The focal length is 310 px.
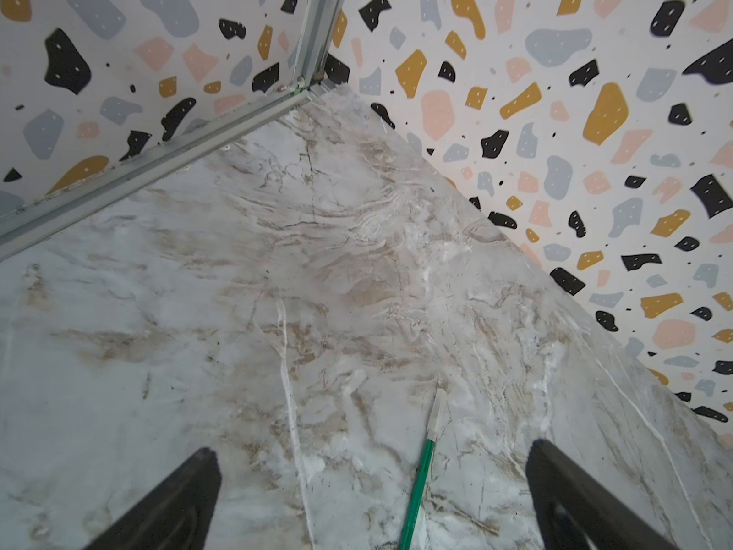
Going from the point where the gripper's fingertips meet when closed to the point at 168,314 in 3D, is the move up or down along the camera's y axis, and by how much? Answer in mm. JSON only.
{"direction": "up", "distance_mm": 24}

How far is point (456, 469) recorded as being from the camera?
0.944ft

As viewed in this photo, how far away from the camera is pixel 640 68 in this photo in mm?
341

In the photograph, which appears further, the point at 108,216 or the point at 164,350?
the point at 108,216

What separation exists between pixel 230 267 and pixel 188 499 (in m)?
0.226

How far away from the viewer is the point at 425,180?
473 millimetres

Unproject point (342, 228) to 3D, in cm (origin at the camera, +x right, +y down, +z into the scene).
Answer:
(-2.8, -4.9, 35.9)

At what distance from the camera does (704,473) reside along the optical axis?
458mm

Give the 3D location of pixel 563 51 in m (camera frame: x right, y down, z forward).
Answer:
(0.226, -0.239, 0.361)

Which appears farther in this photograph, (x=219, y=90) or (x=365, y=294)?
(x=219, y=90)

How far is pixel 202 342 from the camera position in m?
0.244

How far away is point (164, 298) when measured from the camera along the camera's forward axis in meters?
0.247

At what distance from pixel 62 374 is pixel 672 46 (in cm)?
59.4

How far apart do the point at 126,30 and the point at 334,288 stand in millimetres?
266

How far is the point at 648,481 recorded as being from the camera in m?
0.396

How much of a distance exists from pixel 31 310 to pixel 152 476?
5.26 inches

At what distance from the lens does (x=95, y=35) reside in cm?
24.7

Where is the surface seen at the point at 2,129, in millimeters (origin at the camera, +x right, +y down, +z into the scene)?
(-266, -99, 231)

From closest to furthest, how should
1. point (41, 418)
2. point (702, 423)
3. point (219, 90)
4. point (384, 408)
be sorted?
point (41, 418) → point (384, 408) → point (219, 90) → point (702, 423)

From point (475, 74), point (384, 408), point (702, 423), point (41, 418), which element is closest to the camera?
point (41, 418)

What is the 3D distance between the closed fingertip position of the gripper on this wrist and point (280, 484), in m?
0.171

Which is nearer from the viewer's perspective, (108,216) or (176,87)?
(108,216)

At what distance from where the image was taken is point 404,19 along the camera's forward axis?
415 mm

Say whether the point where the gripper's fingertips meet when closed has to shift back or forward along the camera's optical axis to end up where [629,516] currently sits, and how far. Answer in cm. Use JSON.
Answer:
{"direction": "back", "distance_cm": 3.0}

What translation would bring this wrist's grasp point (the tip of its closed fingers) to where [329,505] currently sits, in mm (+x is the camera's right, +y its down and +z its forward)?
(-29, 111, 137)

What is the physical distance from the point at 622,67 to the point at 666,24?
0.134ft

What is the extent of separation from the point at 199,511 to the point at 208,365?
0.174 metres
